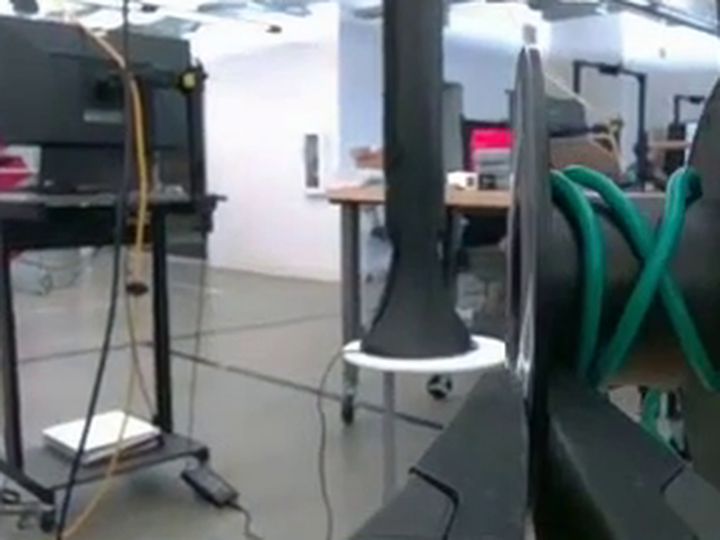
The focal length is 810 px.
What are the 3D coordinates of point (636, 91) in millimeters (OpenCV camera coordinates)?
(1796, -1161, 5083)

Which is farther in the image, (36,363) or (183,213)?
(36,363)

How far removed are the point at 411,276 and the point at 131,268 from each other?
114.8cm

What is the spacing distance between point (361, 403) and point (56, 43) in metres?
1.89

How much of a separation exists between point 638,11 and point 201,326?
3.42 metres

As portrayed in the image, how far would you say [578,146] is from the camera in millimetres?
2772

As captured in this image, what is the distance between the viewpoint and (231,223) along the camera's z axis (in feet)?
19.85

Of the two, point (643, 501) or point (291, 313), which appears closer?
point (643, 501)

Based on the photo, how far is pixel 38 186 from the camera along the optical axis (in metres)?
2.50

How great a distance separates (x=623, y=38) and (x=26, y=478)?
4446 mm

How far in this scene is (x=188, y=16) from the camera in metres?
5.79

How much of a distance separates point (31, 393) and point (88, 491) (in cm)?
88.1

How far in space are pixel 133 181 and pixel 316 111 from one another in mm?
3290

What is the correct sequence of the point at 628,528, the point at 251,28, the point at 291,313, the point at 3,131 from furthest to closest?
the point at 251,28
the point at 291,313
the point at 3,131
the point at 628,528

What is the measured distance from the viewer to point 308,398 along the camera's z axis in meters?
3.67

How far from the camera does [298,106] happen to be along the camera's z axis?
18.760 ft

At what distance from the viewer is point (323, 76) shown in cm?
562.8

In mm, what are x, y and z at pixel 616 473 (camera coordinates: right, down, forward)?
(23, 19, 71)

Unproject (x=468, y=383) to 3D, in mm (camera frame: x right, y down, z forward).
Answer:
(529, 544, 3849)

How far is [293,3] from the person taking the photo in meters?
5.66

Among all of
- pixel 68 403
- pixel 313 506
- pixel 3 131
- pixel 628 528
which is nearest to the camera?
pixel 628 528

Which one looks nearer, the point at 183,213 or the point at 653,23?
the point at 183,213

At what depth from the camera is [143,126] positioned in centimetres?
249.0
